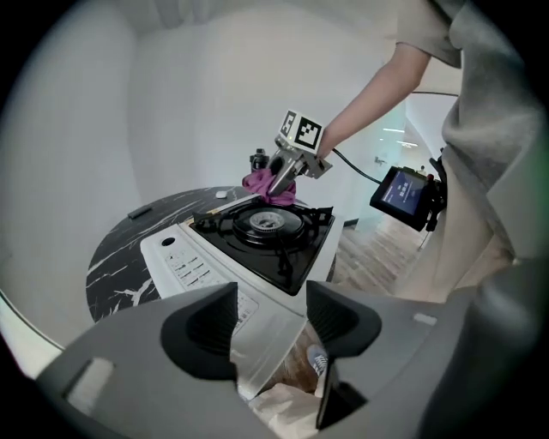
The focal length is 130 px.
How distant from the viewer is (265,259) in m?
0.16

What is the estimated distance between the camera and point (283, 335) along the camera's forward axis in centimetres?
8.2

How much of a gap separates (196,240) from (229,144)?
0.90m

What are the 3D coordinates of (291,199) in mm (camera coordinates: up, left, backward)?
(53, -44, -331)

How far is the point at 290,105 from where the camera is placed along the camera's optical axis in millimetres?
814

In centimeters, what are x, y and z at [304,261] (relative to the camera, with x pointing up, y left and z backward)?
(-5.4, -3.8, -15.7)

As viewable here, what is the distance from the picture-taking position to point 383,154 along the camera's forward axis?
1.38 m

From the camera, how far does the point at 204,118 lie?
0.69m

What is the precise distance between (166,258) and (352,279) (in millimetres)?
1418

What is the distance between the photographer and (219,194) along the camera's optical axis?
572mm

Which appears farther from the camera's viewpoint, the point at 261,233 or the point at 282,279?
the point at 261,233

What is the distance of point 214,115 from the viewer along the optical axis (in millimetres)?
702

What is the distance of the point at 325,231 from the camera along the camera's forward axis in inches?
8.83

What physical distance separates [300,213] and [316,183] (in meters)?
1.12

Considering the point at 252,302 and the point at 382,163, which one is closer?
the point at 252,302

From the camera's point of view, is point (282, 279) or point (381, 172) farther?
point (381, 172)

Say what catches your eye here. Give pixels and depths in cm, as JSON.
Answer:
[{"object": "cloth", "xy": [262, 183], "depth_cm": 29.4}]

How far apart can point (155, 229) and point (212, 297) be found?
0.41 metres
